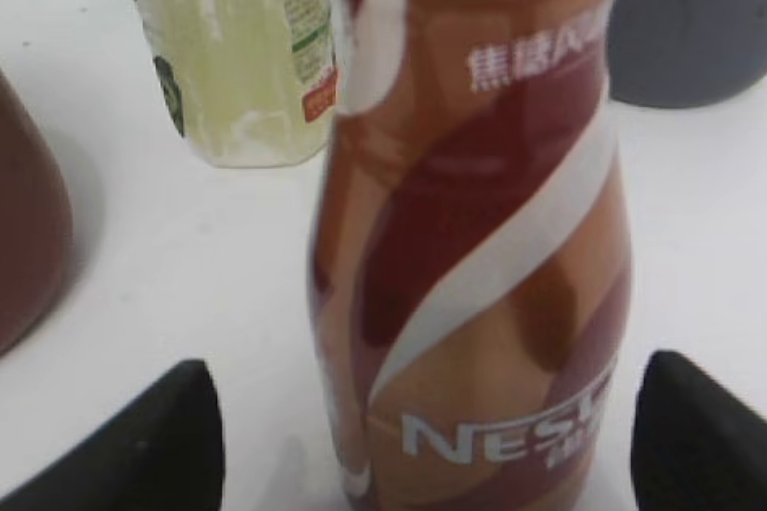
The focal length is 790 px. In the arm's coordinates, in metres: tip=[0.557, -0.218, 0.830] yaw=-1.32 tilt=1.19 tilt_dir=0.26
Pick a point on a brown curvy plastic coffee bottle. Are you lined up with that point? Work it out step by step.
Brown curvy plastic coffee bottle: pixel (471, 236)
Spot straight below the gripper: (433, 422)
Offset right in the picture ~ 0.005 m
Offset up in the picture ~ 0.008 m
Picture right, in the arm's axes = (cos(yaw), sin(yaw)) = (cos(-1.32), sin(-1.32)) = (0.248, -0.969)
Picture up, in the arm's axes = (-sin(yaw), cos(yaw)) = (0.969, 0.248)
Move = offset right * picture right + offset up * picture up = 0.005 * (0.248, -0.969) + 0.008 * (0.969, 0.248) = (0.009, -0.003) m
New position = tip + move = (0.557, -0.218) + (0.009, -0.003) = (0.566, -0.221) m
Length of the move = sqrt(0.009**2 + (-0.003)**2) = 0.009 m
Lined up (within 0.02 m)? 0.009 < 0.02, so yes
